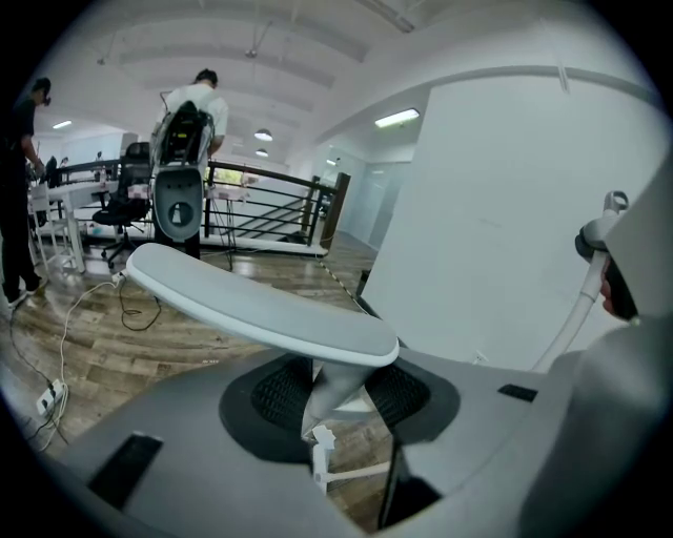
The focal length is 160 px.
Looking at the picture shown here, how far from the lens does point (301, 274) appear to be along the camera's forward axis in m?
1.75

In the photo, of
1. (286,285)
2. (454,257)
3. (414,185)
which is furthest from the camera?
(286,285)

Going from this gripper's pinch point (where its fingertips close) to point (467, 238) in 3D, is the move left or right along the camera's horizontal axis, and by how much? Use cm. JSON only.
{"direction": "right", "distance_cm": 71.6}

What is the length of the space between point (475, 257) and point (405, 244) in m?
0.50

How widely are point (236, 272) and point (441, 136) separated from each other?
2075mm

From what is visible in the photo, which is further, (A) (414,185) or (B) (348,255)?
(B) (348,255)

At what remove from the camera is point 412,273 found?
41.37 inches

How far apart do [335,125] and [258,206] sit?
6.351ft

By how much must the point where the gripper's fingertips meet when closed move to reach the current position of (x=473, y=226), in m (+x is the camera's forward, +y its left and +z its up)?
(0.598, -0.742, 0.279)

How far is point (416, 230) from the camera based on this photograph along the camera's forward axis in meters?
1.04

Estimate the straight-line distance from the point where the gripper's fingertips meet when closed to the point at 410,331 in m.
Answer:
1.10

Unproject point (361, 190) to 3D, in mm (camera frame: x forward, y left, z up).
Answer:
(4790, -746, 2462)

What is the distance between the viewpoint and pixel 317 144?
3417mm

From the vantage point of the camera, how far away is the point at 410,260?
1.07 metres

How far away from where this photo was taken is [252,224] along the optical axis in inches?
79.62

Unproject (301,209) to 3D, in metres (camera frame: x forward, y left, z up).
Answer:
(2.238, 0.542, 0.851)

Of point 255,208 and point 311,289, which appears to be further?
point 255,208

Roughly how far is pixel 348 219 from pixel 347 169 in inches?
61.51

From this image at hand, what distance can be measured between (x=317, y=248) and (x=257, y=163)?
448.1cm

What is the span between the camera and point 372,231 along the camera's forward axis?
428.3 centimetres

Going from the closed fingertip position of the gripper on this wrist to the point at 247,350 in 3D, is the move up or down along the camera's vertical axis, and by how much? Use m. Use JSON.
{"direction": "down", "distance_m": 0.420}

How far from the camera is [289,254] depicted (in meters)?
2.16

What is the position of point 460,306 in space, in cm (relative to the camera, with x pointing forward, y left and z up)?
(75.1, -68.4, -22.1)

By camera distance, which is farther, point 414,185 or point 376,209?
point 376,209

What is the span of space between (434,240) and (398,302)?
20.26 inches

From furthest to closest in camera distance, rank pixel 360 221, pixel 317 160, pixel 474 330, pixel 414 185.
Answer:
1. pixel 360 221
2. pixel 317 160
3. pixel 414 185
4. pixel 474 330

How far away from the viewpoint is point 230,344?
2.490 ft
